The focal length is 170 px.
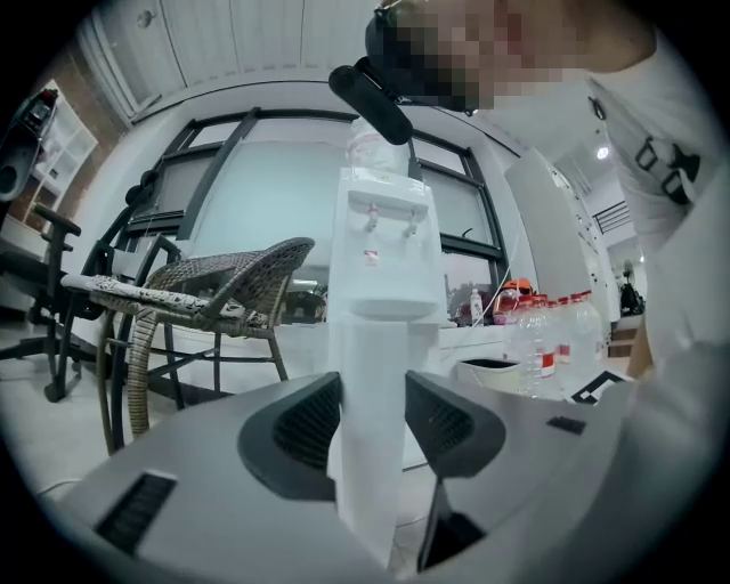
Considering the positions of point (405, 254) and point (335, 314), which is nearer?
point (335, 314)

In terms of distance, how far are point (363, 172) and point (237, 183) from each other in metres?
1.29

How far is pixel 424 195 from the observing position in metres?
0.49

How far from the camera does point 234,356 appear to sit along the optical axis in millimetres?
555

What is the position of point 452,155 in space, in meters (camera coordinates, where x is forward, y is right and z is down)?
(1.734, 1.050, -1.726)

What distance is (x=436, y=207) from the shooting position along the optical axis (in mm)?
1370

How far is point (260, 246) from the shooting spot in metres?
1.01

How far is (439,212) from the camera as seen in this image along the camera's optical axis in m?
1.37

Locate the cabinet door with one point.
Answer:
(368, 376)

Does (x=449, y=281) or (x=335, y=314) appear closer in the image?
(x=335, y=314)

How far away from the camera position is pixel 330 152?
4.171ft

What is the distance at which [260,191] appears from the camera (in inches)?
42.08

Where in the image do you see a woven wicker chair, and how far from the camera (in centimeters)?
[217,281], 20.4 centimeters

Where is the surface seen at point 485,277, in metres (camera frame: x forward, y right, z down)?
(1.422, 1.071, -0.123)

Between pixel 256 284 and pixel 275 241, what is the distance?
958 millimetres

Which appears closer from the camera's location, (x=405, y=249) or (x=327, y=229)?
(x=405, y=249)

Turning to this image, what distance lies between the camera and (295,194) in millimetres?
1124

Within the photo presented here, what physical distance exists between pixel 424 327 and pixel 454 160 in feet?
7.68

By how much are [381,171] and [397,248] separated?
0.25 m
